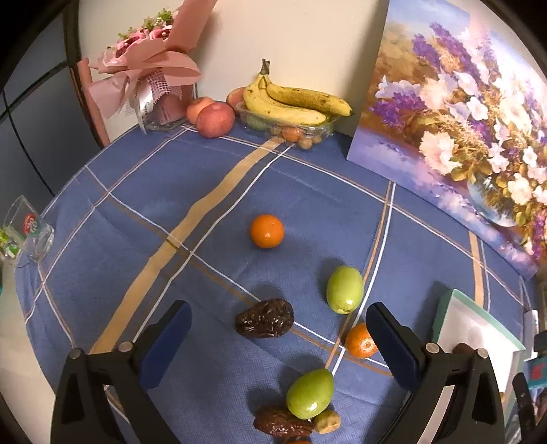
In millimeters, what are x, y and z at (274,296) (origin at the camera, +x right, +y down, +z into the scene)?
(-2, 59, 214)

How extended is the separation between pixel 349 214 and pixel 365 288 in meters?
0.10

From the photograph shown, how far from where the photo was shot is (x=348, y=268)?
0.20 m

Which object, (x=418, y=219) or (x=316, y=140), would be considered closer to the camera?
(x=418, y=219)

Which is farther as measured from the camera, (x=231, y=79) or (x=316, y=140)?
(x=231, y=79)

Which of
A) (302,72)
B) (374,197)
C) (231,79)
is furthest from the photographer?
(231,79)

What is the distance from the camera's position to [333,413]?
14.0 centimetres

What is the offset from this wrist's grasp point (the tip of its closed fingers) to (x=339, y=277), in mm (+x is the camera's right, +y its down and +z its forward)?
(62, 2, 67)

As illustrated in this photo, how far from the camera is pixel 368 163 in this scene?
0.33 metres

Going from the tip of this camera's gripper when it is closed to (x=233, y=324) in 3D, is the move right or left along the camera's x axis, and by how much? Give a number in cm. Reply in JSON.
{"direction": "left", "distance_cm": 4.3}

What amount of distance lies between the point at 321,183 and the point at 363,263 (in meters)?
0.14

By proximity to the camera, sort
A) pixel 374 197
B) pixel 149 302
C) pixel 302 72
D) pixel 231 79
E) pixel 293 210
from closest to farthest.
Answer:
pixel 149 302
pixel 293 210
pixel 374 197
pixel 302 72
pixel 231 79

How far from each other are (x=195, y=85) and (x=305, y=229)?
0.43 m

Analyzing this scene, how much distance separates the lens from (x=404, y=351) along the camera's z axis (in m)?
0.06

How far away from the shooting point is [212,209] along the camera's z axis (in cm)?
26.8

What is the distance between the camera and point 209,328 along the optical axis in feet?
0.63

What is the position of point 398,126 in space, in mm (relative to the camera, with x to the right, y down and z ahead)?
(198, -186, 263)

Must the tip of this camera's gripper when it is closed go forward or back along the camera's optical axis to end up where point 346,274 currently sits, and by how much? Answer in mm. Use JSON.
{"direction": "forward", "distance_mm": 68}

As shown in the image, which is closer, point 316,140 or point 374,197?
point 374,197

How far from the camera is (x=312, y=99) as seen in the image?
306 millimetres

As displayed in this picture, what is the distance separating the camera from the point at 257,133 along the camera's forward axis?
1.242ft

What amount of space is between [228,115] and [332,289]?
35.2 centimetres

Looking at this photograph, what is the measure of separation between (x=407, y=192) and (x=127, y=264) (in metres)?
0.45

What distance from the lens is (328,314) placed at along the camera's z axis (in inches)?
8.11

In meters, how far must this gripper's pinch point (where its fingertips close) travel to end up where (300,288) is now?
0.10

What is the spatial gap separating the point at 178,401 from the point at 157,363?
149mm

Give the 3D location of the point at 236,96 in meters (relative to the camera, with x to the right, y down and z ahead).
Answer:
(-0.084, -0.298, 0.358)
